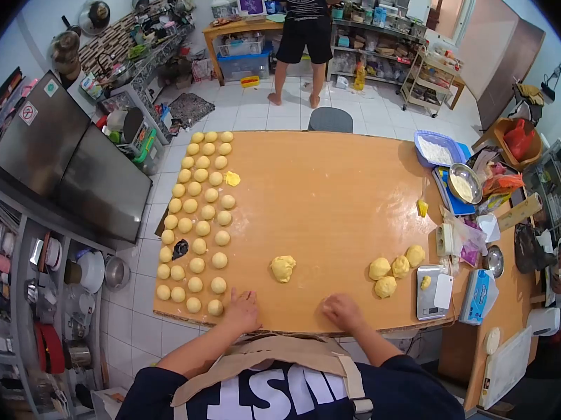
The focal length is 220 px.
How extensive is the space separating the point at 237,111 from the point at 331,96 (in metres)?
0.971

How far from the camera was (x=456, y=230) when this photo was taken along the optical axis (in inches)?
22.66

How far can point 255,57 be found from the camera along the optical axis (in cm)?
182.4

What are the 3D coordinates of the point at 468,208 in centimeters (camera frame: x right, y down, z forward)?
(72.3, -1.3, 59.5)

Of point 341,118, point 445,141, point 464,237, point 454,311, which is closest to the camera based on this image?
point 454,311

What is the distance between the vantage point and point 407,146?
2.522 feet

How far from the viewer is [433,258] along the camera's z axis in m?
0.579

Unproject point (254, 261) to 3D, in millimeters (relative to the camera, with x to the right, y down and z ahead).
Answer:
(-76, 152, 623)

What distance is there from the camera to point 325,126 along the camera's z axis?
120.3 centimetres

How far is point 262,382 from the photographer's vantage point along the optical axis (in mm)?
211

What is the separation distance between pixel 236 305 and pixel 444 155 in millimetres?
953

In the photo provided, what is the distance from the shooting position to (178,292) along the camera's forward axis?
574mm

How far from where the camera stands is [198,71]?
2.010m

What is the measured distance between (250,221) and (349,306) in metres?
0.391

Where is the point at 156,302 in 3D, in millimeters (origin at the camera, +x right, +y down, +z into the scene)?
(-405, 299, 569)

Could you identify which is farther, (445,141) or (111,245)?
(111,245)

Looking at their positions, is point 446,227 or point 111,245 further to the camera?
point 111,245

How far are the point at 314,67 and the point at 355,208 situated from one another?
1486 millimetres

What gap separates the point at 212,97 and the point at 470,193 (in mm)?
2381

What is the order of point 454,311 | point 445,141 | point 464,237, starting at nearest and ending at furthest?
point 454,311 → point 464,237 → point 445,141

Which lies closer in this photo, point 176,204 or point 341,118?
point 176,204

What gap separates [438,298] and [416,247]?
0.192 m

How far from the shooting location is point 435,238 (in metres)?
0.602
